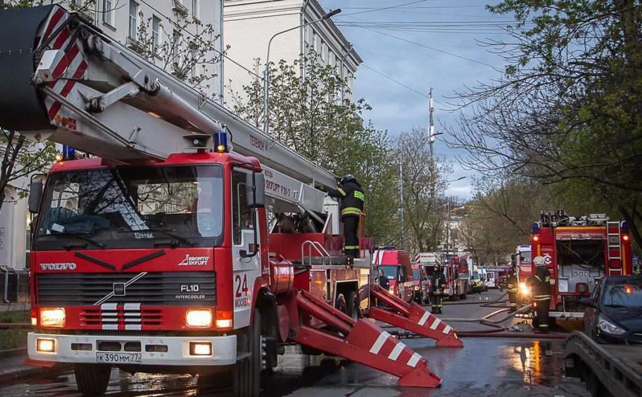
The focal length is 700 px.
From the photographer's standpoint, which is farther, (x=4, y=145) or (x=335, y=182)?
(x=4, y=145)

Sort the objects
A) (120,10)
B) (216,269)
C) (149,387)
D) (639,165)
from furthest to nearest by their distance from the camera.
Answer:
1. (120,10)
2. (639,165)
3. (149,387)
4. (216,269)

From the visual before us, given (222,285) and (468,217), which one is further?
(468,217)

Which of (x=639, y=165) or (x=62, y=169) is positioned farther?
(x=639, y=165)

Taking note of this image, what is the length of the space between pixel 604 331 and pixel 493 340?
5168 millimetres

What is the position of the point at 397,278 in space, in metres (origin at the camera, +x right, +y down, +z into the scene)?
(3.20, 3.34, 29.14)

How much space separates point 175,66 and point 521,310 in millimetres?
12195

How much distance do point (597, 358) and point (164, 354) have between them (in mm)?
4305

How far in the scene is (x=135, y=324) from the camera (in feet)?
24.9

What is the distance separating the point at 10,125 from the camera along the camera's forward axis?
655cm

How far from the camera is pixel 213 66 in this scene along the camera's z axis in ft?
110

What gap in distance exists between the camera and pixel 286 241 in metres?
12.3

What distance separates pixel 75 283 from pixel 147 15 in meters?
23.7

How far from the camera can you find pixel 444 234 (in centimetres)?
6316

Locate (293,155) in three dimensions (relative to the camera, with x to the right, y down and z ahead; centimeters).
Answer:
(-48, -77, 1239)

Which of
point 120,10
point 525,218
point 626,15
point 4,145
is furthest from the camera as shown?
point 525,218

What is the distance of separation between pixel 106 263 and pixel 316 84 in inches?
877

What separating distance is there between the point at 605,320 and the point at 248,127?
21.4 feet

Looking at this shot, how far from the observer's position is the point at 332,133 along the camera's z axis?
94.6 ft

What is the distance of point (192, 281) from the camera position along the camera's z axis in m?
7.53

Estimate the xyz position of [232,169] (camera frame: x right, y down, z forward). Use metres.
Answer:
(-1.03, -0.34, 8.19)

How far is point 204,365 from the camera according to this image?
741cm

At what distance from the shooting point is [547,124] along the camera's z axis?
1510 centimetres
